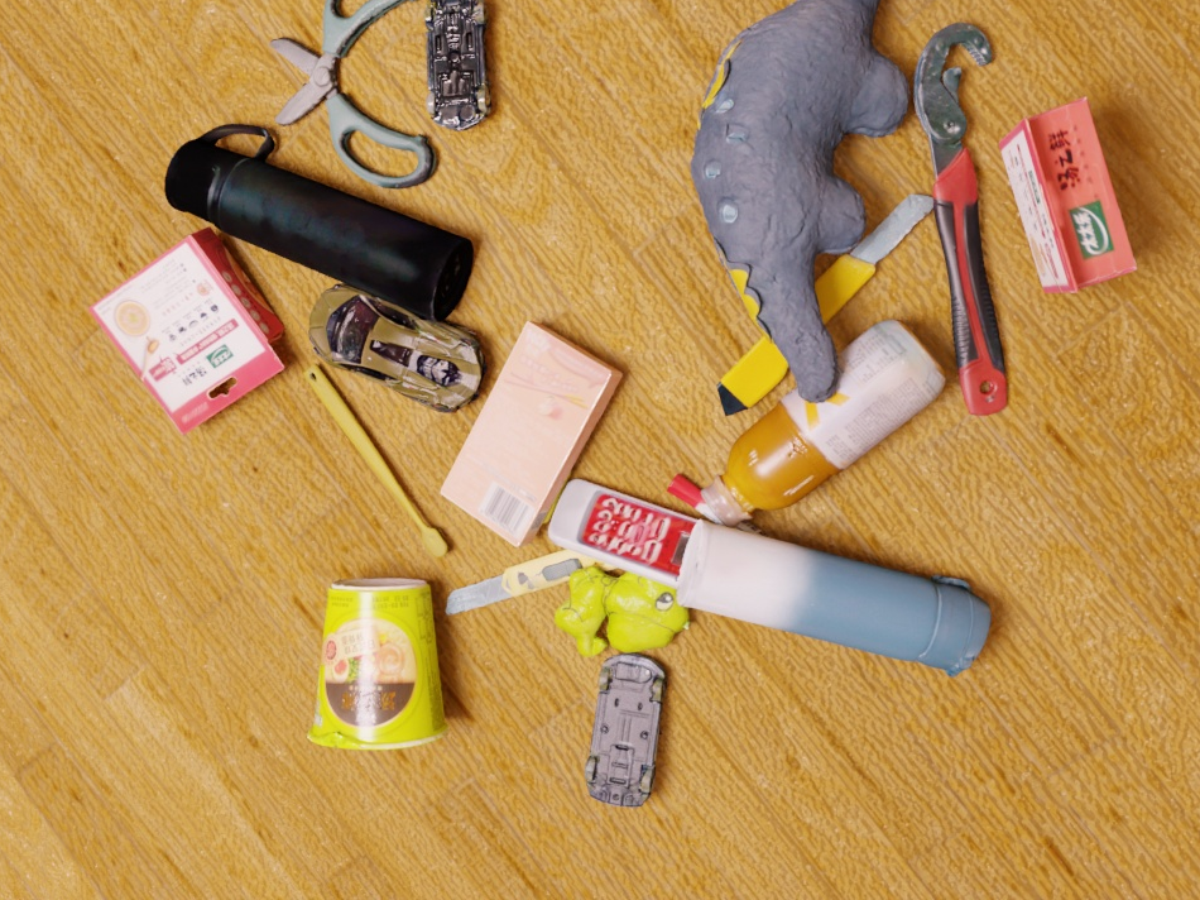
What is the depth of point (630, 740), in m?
0.898
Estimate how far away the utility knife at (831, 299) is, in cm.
85.0
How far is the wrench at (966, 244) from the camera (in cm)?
81.5
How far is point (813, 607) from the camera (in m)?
0.798
